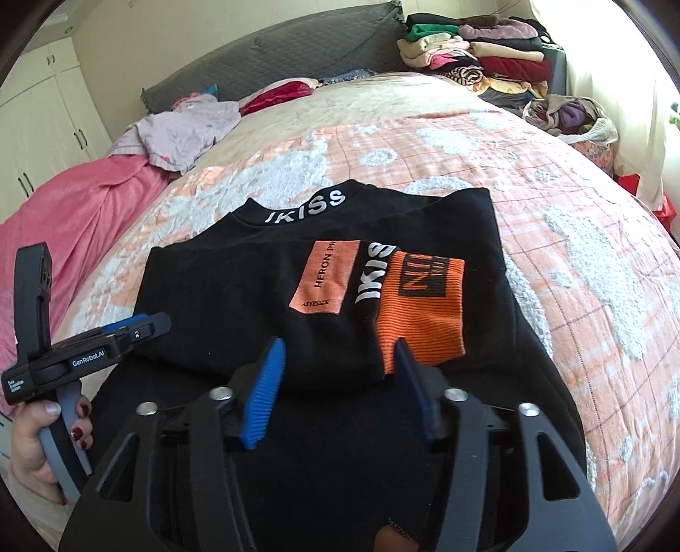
> What's the depth to the orange cuff at pixel column 421, row 314? [m] No need to be exact.
0.15
> From the camera, how far is the point at column 532, row 285? [m] No need to be exact.
0.16
> Not the pixel distance, the real one: how far is the point at column 334, row 280 from the orange cuff at pixel column 421, row 314? [m] No need to be exact.
0.07
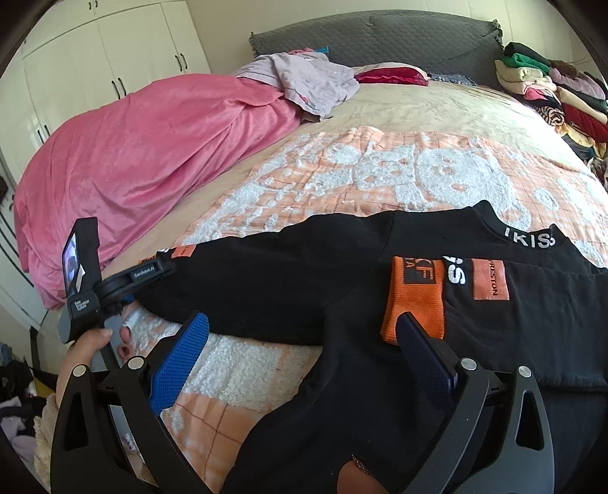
> What's the depth to the point at column 117, row 295? [m] No need to be exact.
0.17
> From the camera, how far is the point at column 350, row 96? [m] No need to be exact.
0.86
> Not the pixel distance, the real one: how far is the point at column 332, row 111 from the point at column 117, row 295? [m] No need to be exact.
0.83
